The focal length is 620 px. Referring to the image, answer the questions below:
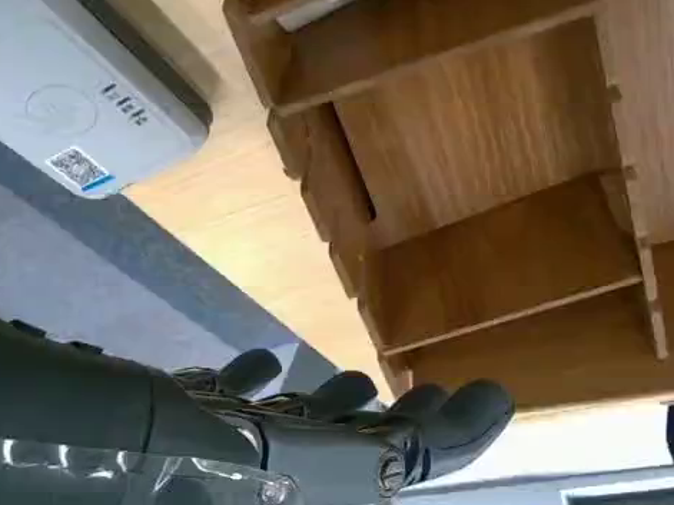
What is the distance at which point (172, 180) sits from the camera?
1.136 feet

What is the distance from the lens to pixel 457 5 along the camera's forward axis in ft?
0.608

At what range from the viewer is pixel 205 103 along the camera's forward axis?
28.9 centimetres

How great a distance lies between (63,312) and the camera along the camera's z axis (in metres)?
2.000

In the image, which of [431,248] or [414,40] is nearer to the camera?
[414,40]

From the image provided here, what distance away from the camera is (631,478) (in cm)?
311.7

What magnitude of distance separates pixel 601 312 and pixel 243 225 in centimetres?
21.6

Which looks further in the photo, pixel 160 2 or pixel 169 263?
pixel 169 263

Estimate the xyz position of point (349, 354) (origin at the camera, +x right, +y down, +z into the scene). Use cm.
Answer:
(1.1, 8.3, 51.0)

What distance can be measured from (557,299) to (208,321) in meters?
1.885

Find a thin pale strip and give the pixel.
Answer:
(311, 9)

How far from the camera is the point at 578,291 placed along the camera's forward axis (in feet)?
0.690

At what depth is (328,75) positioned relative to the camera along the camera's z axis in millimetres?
195

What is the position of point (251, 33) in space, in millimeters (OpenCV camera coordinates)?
(-26, -67, 189)

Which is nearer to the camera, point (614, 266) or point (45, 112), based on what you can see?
point (614, 266)

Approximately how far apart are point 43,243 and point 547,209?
169.5cm

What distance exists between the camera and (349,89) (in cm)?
18.8

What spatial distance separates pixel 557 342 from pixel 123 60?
20.8 cm
